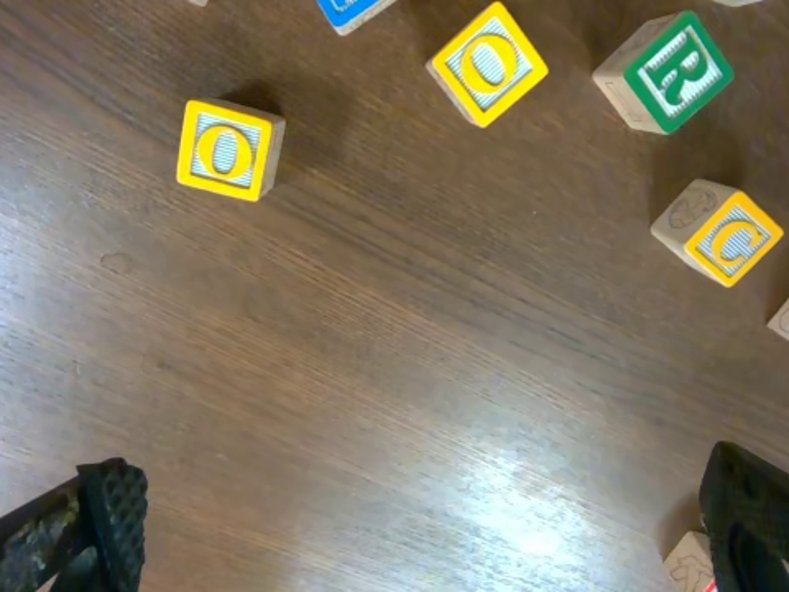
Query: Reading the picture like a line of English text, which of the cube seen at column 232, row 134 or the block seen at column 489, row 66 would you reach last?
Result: The block.
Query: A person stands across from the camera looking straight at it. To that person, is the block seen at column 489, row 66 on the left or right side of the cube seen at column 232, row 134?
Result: Left.
